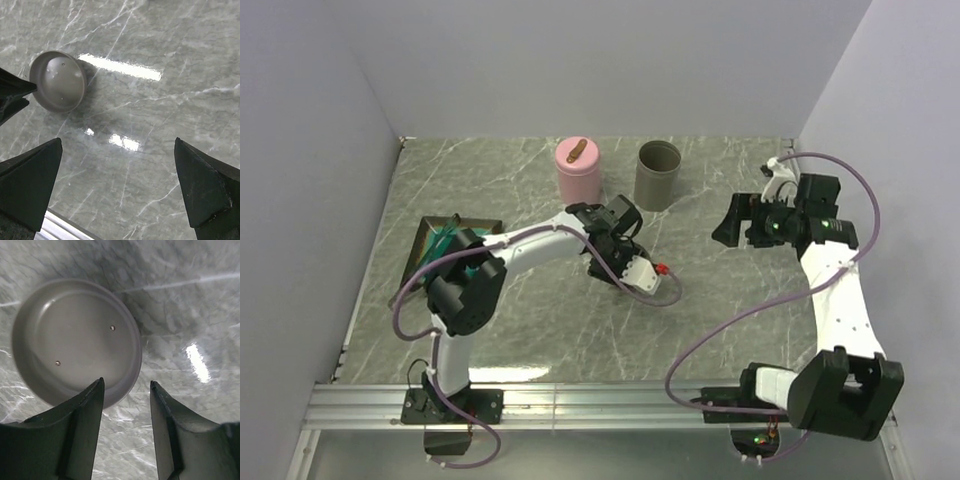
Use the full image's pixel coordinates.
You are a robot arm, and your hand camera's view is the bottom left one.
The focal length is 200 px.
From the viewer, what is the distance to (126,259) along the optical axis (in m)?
0.15

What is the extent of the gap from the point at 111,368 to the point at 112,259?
0.09 meters

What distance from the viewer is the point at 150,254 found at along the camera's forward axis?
0.462 feet

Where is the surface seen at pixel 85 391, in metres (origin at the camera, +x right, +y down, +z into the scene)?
(-0.021, 0.019, 0.119)

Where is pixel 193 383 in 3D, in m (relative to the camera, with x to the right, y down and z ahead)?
(0.070, 0.023, 0.183)

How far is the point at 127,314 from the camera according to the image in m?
0.16

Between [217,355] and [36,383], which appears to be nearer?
[217,355]

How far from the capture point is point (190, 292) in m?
0.14

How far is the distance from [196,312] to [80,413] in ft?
0.39

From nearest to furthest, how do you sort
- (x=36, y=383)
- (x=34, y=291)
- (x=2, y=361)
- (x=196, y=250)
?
(x=196, y=250)
(x=34, y=291)
(x=36, y=383)
(x=2, y=361)

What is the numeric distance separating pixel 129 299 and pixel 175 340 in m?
0.05

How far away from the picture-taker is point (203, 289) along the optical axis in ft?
0.47

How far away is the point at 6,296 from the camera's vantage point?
19.3 cm

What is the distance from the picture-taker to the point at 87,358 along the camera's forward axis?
0.19 m

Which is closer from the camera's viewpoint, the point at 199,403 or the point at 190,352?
the point at 190,352

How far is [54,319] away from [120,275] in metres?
0.07

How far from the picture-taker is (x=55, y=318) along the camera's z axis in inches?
7.36

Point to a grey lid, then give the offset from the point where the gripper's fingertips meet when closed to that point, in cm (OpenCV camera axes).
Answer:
(75, 340), offset (-4.8, -3.8, 4.2)
